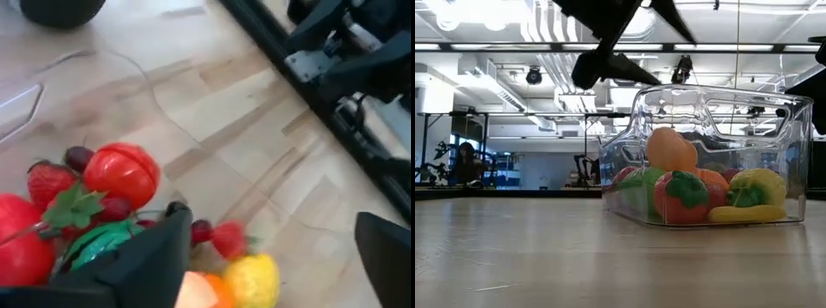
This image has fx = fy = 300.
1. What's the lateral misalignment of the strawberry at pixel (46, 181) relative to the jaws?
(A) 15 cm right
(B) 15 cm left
B
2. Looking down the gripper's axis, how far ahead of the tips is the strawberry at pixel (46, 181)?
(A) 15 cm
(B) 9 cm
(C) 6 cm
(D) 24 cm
B
